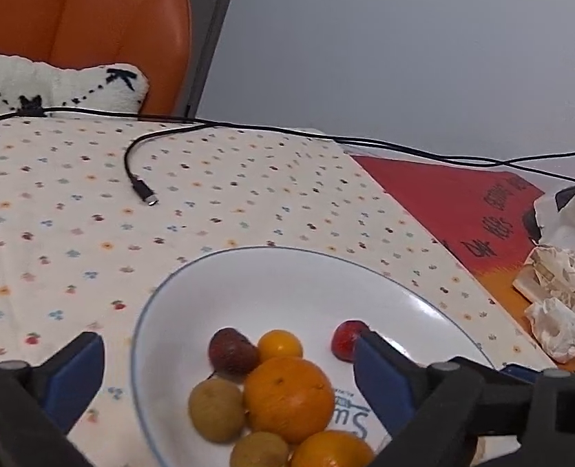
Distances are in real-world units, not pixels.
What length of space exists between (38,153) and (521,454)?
412 mm

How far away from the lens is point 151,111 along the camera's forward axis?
76.9 centimetres

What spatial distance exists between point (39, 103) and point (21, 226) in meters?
0.479

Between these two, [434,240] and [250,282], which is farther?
[434,240]

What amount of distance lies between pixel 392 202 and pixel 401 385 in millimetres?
430

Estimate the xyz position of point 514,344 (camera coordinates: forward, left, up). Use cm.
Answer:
(38.5, -18.7, -9.0)

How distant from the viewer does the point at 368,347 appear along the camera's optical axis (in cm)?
14.4

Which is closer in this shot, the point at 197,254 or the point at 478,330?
the point at 197,254

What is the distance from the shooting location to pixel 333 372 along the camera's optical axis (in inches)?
11.38

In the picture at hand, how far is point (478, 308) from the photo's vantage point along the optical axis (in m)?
0.415

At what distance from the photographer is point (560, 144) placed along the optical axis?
0.856 meters

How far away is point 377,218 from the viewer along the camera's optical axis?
0.497 metres

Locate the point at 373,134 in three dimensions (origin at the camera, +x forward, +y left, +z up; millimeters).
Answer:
(1234, -214, 240)

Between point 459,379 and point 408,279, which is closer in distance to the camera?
point 459,379

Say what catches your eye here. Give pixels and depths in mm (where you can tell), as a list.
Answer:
- orange chair (58, 1): 749 mm
- white plate (292, 283): 311 mm
- dark red fruit (233, 350): 247 mm
- small yellow-orange fruit (279, 345): 260 mm
- small red fruit (348, 338)

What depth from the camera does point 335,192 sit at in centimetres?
51.5

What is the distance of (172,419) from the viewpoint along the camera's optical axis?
20.5 cm

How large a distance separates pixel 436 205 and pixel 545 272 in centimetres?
17.0
